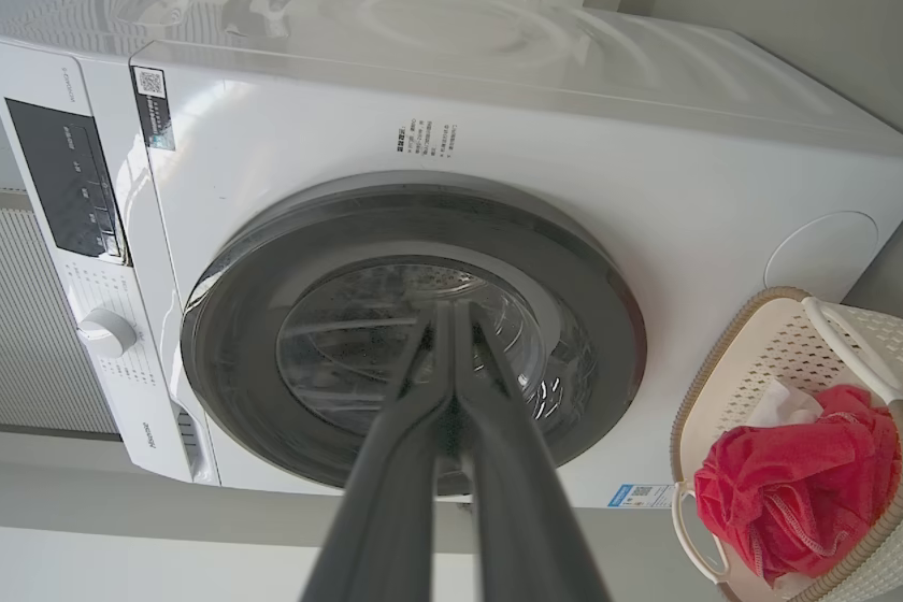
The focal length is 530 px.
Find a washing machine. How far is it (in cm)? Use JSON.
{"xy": [330, 147], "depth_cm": 44.7}
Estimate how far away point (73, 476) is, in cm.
204.5
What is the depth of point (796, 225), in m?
0.49
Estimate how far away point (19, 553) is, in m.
1.78
